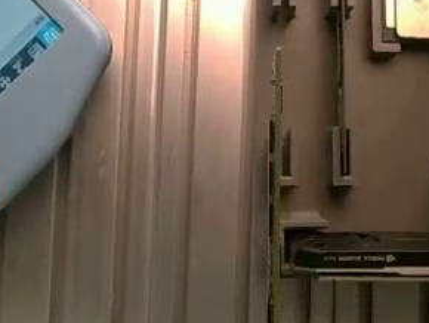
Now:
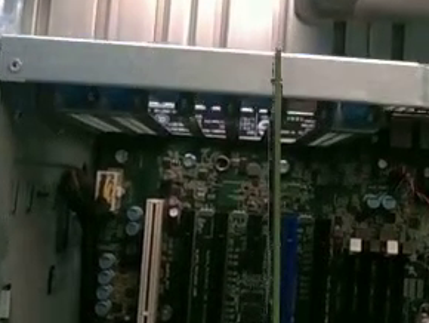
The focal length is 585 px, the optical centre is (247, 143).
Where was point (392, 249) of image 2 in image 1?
out of view
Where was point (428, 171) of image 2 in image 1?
out of view
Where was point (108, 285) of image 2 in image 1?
out of view
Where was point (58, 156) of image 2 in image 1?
out of view
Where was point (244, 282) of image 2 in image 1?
out of view
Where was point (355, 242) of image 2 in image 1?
out of view
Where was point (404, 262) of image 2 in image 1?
out of view
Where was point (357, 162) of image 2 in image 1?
out of view
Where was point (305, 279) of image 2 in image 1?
out of view
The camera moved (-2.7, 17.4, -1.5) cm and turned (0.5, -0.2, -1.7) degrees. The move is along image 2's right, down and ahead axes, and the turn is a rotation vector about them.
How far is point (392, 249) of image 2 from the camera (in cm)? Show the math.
Match in image 1: out of view, so can't triangulate
Estimated depth ~ 34.1 cm
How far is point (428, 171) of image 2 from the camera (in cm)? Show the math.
Match in image 1: out of view, so can't triangulate
Estimated depth ~ 35.3 cm
